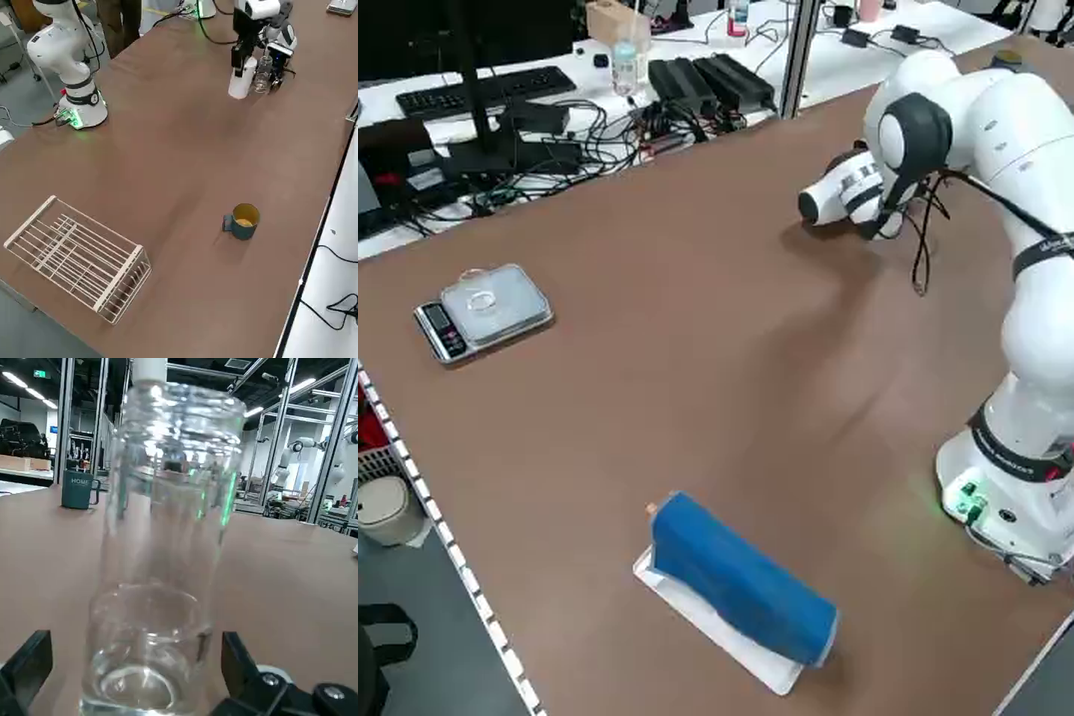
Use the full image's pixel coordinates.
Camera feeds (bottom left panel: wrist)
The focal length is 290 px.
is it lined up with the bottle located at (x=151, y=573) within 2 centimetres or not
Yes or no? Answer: no
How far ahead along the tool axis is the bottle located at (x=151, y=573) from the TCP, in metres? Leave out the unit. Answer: 0.010
